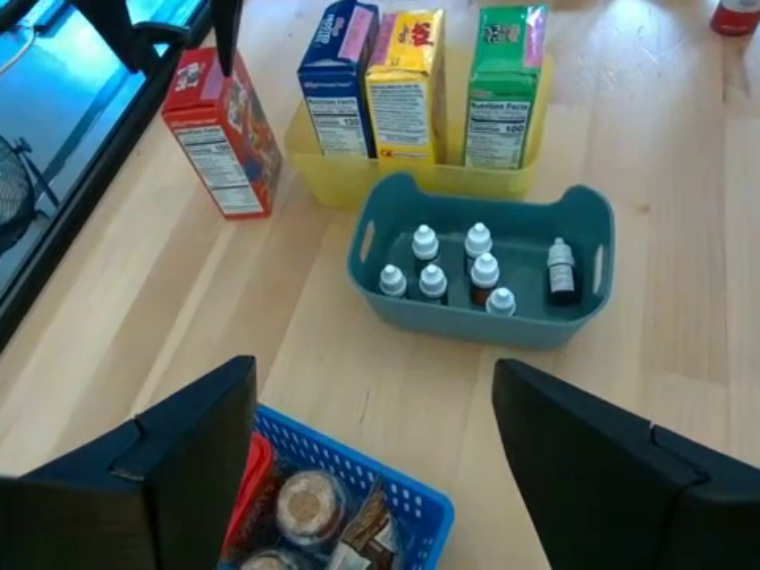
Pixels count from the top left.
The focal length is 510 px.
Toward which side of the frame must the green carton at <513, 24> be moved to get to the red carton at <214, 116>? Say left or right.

left

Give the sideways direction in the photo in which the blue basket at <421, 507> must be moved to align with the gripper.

left

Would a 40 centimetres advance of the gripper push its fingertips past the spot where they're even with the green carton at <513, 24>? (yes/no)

Yes

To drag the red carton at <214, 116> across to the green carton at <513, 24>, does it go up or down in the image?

up

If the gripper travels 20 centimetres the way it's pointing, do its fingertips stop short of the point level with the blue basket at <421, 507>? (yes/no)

No

